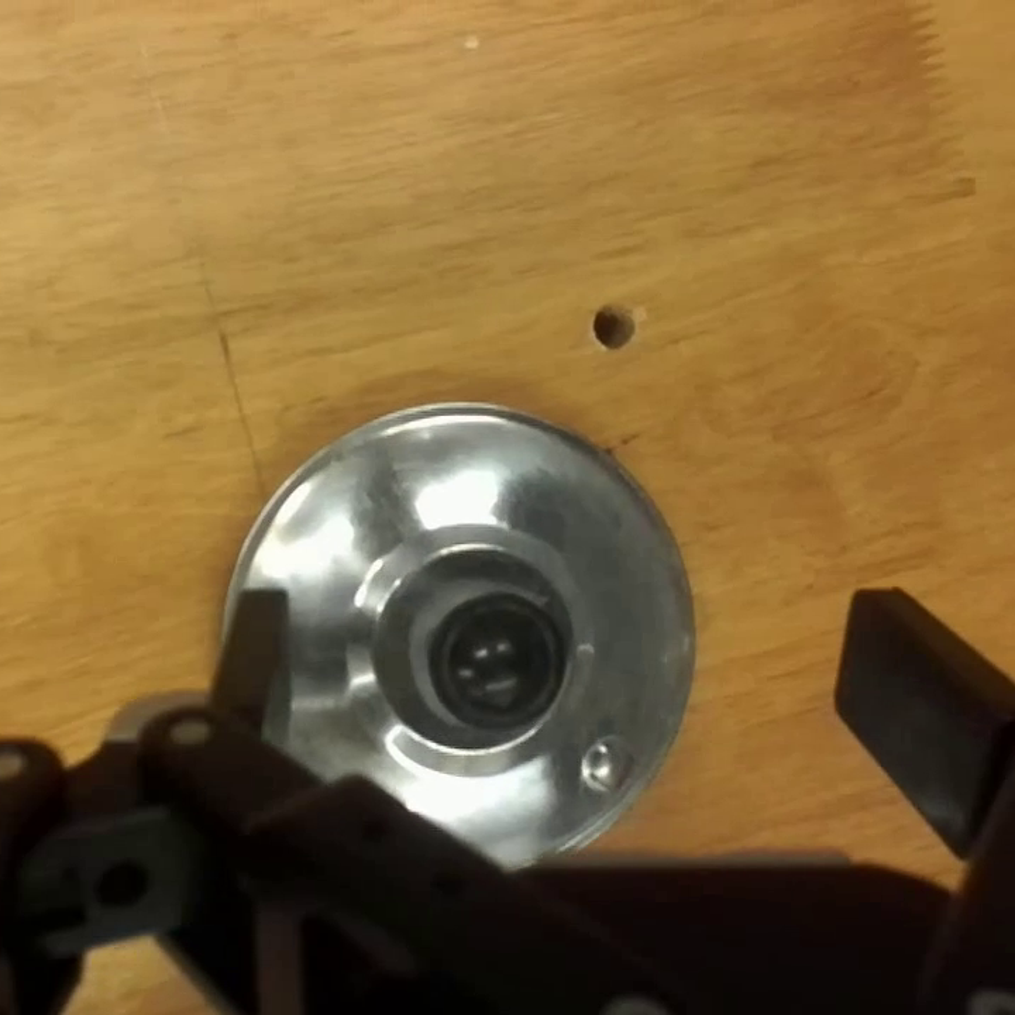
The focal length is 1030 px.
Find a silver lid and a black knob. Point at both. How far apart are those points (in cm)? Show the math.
Silver lid: at (463, 547), depth: about 20.6 cm
Black knob: at (494, 650), depth: about 20.8 cm
Difference in the image plane: about 2.2 cm
Depth difference = 20.8 - 20.6 = 0.2 cm
Distance = sqrt(difference in the image plane^2 + depth difference^2) = sqrt(2.2^2 + 0.2^2) = 2.2 cm
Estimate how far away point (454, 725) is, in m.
0.209
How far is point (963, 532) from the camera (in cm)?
23.1
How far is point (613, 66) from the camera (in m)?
0.219
